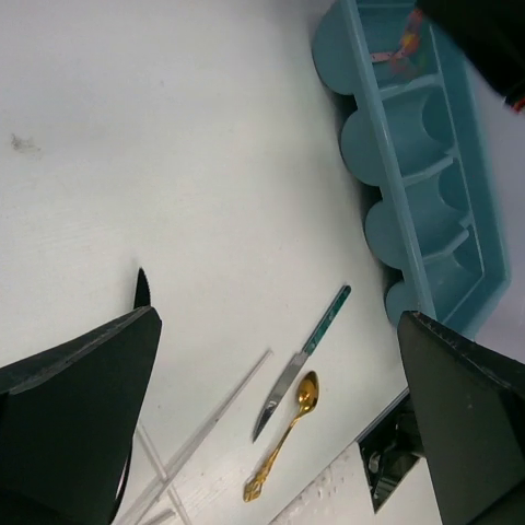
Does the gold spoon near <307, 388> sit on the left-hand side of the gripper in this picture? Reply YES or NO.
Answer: NO
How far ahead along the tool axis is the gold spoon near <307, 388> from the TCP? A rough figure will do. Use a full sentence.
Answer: For the fingertips to be even with the gold spoon near <307, 388>, the arm must advance 13 centimetres.
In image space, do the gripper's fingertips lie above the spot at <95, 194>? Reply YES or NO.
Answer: NO.
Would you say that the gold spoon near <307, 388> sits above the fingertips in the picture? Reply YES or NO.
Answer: NO.
